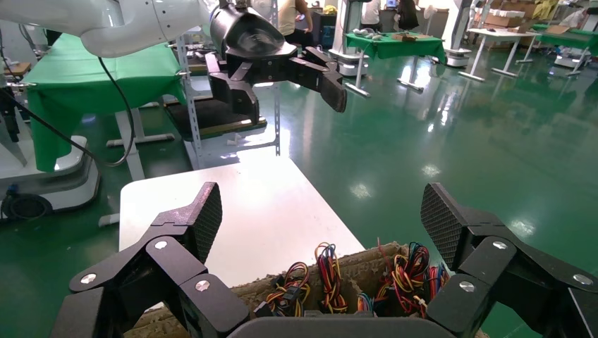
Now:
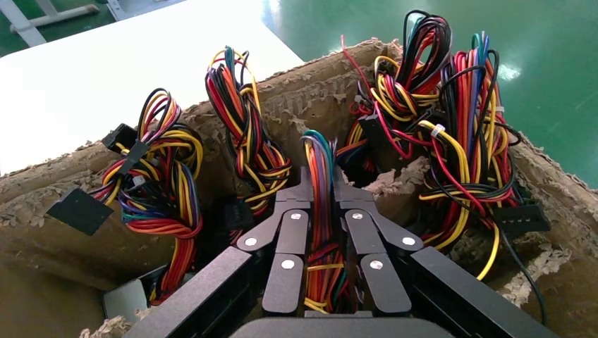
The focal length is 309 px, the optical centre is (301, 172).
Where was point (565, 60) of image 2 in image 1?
[559, 236]
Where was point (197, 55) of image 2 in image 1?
[266, 204]
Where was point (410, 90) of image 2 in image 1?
[410, 277]
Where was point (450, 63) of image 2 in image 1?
[428, 272]
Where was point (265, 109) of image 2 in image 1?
[337, 273]
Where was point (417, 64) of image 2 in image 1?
[414, 264]
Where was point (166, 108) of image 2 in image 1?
[301, 271]
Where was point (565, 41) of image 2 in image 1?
[558, 219]
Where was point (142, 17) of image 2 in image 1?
[229, 168]
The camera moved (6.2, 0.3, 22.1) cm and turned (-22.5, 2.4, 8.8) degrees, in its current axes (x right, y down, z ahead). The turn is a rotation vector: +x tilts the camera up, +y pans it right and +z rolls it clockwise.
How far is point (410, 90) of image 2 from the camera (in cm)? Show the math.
Same point in image 1: (410, 277)
Lens distortion: small
Without the rotation = (410, 277) rotated by (22.5, -2.4, -8.8) degrees = (396, 136)
Parallax in y = 136 - 90 = 46 px
Pixels from centre = 136 - 172 = -36 px
Depth = (focal length * move down - pixels from centre * move ahead) / parallax = (309 * 0.3 - (-36) * 22.1) / 46 = (92.7 - (-795.6)) / 46 = 888.3 / 46 = 19.3 cm
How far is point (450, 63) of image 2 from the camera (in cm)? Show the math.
Same point in image 1: (428, 272)
Lens distortion: small
Without the rotation = (428, 272) rotated by (22.5, -2.4, -8.8) degrees = (413, 129)
Parallax in y = 129 - 63 = 66 px
Pixels from centre = 129 - 172 = -43 px
Depth = (focal length * move down - pixels from centre * move ahead) / parallax = (309 * 0.3 - (-43) * 22.1) / 66 = (92.7 - (-950.3)) / 66 = 1043 / 66 = 15.8 cm
